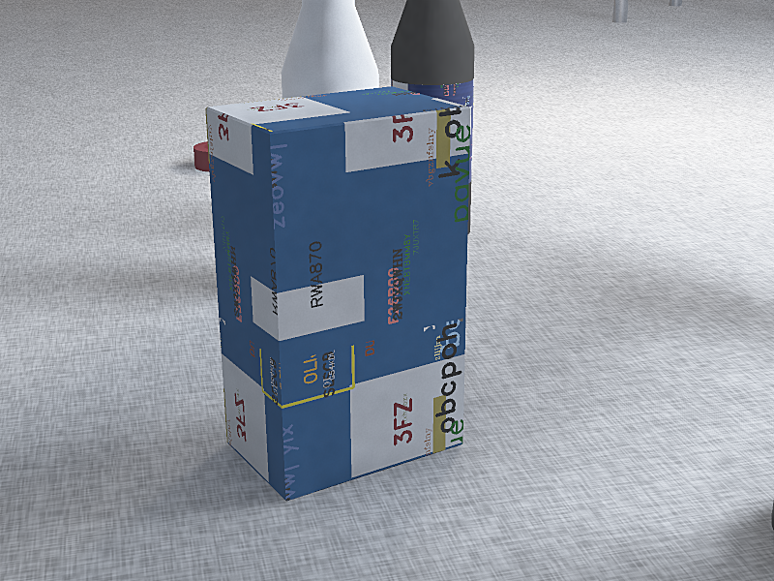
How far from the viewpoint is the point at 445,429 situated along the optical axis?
1.588ft

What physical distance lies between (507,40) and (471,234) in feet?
3.739

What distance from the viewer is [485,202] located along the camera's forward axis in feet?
2.887

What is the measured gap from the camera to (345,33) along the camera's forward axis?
24.76 inches

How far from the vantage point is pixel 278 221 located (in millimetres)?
405

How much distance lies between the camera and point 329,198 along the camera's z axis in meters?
0.415

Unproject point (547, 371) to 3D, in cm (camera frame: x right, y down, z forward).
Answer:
(8.6, 4.3, 56.9)

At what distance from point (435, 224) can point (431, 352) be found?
5.9cm

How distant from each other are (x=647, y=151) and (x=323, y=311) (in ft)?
2.296

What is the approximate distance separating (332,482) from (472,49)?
1.299 feet

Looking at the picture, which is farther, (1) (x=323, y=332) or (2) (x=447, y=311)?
(2) (x=447, y=311)

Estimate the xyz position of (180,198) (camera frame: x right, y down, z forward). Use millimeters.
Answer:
(-174, -77, 896)

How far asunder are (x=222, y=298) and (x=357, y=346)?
2.64 inches

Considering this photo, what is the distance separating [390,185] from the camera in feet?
1.404

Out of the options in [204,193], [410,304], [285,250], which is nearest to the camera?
[285,250]

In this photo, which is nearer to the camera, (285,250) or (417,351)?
(285,250)

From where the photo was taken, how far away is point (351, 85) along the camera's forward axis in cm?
63.1

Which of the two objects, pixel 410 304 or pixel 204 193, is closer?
pixel 410 304

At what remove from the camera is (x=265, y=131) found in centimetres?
39.6

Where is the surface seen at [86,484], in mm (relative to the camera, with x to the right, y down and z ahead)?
(-131, 84, 462)

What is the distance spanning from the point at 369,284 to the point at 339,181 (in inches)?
1.86

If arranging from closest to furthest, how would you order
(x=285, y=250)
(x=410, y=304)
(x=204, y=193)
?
(x=285, y=250)
(x=410, y=304)
(x=204, y=193)

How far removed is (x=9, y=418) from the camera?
520 mm
